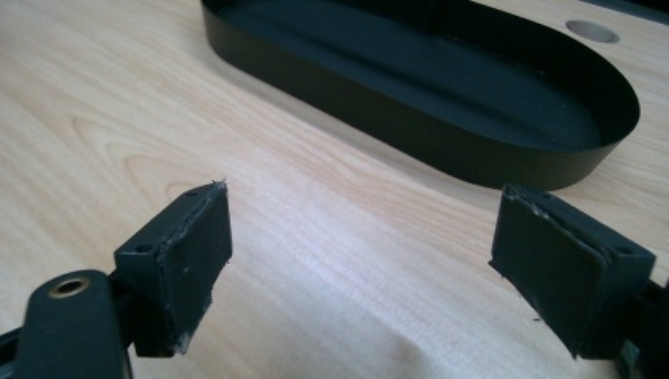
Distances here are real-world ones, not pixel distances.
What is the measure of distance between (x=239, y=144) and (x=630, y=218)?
0.20 metres

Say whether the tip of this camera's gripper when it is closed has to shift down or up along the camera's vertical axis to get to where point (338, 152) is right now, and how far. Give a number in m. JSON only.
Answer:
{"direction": "up", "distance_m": 0.026}

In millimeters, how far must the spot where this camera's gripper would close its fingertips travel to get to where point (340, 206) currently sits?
48

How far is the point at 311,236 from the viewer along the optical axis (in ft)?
0.49

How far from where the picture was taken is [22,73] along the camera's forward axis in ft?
0.67

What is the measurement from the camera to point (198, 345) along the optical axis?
4.55 inches

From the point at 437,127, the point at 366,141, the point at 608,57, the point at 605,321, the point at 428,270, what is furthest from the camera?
the point at 608,57

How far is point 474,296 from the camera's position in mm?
137

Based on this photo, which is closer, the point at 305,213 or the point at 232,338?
the point at 232,338

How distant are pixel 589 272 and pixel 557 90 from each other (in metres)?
0.23

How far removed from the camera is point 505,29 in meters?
0.26

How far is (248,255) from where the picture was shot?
0.458ft

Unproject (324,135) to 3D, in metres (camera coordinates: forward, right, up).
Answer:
(0.193, -0.005, 0.030)

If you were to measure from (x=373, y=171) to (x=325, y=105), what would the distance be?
5.3cm

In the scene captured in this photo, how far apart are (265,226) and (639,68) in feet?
1.13

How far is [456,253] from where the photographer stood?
15.0 centimetres

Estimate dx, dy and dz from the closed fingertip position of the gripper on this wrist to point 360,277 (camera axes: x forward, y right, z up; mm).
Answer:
(25, 2, -29)

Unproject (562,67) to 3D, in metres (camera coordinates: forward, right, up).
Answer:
(0.244, 0.164, 0.088)

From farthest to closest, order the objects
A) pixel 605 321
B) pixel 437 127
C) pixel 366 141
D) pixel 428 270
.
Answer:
pixel 366 141 > pixel 437 127 > pixel 428 270 > pixel 605 321

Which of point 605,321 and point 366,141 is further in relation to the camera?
point 366,141

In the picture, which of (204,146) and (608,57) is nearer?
(204,146)

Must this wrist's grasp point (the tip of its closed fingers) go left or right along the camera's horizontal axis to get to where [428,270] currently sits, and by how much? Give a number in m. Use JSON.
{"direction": "right", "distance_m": 0.030}

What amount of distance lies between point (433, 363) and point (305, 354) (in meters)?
0.04

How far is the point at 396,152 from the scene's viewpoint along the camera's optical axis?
189 mm

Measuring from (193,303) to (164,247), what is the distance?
0.02m

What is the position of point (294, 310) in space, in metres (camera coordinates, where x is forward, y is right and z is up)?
(0.126, -0.015, -0.045)

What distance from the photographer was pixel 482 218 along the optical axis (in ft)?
0.54
